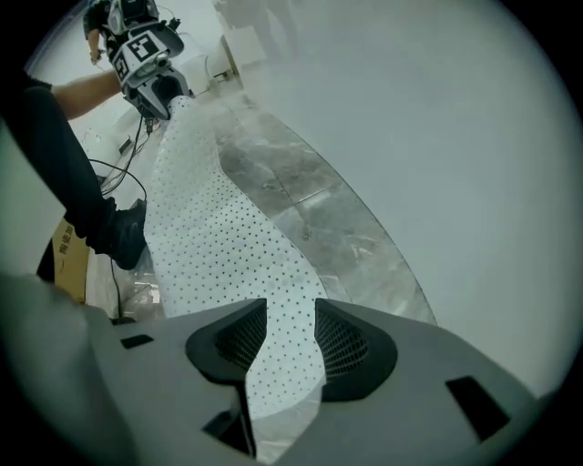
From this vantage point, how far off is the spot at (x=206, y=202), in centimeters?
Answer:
I'd say 30.7 cm.
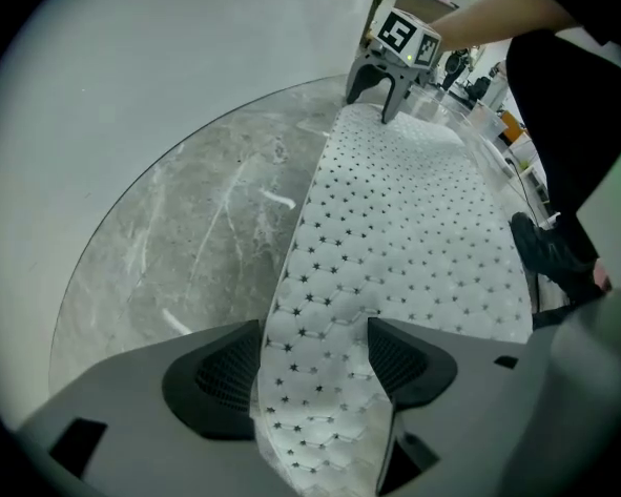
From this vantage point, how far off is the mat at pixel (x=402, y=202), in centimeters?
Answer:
I'd say 15.9 cm.
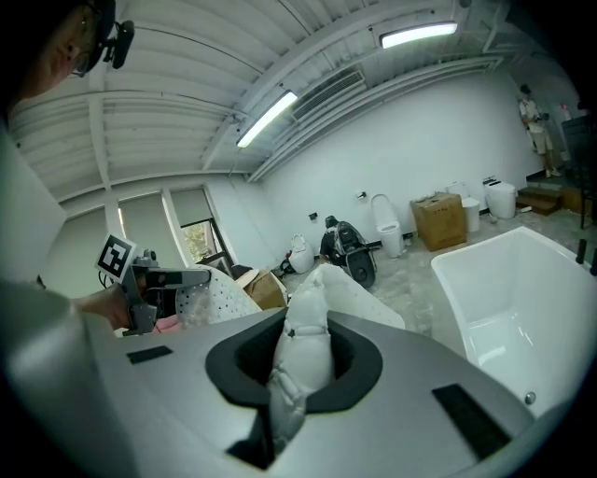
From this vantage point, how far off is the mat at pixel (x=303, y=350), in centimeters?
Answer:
I'd say 6.7 cm.
